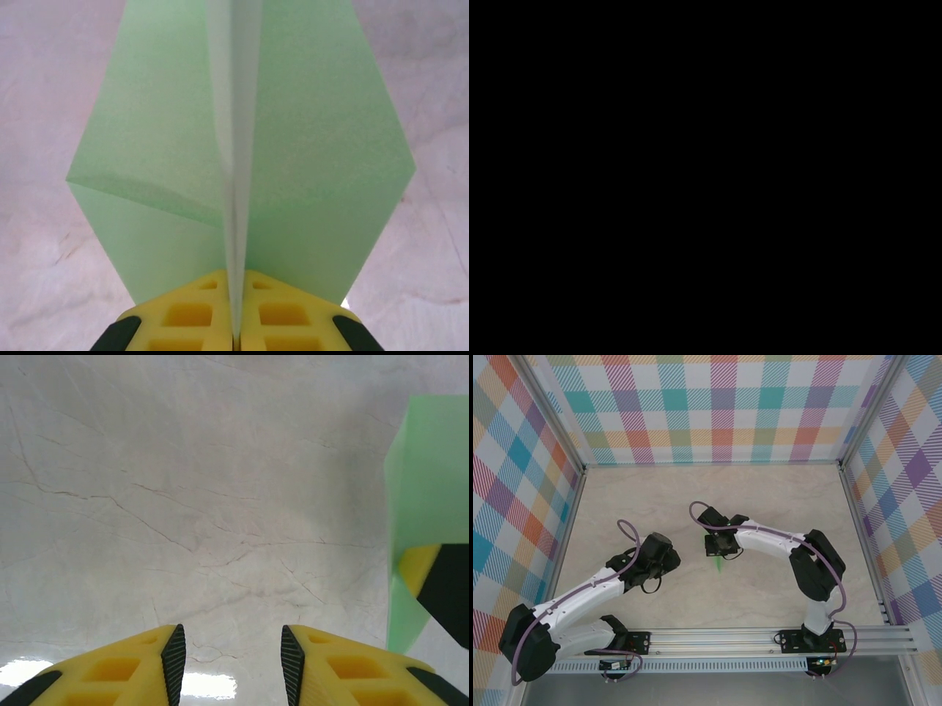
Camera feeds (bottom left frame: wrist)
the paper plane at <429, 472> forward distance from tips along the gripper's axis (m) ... 0.133
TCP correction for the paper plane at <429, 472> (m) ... right 0.142; up 0.021
